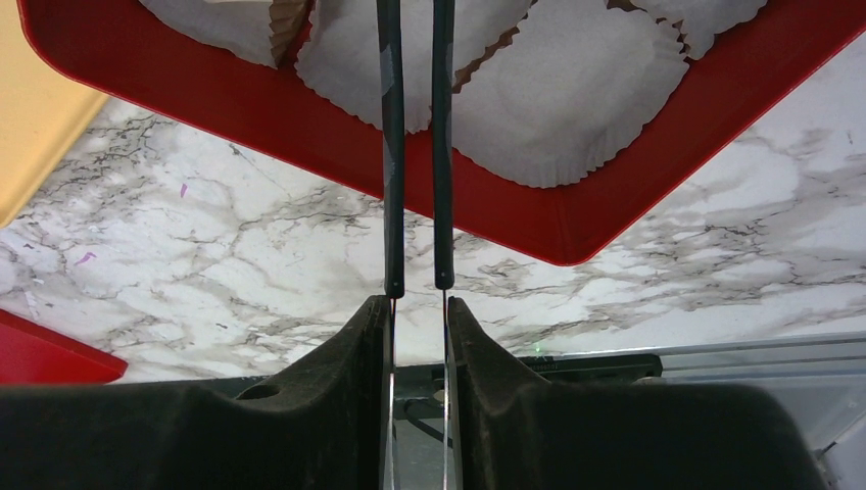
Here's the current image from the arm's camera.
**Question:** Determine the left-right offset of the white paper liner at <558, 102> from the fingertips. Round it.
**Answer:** 6 centimeters to the right

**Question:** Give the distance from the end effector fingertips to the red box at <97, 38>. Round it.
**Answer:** 13 centimeters

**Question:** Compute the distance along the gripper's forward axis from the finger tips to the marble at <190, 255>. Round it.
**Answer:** 11 centimeters

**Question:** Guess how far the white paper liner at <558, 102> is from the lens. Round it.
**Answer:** 19 centimeters

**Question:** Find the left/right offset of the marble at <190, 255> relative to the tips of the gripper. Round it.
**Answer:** 16 centimeters to the left

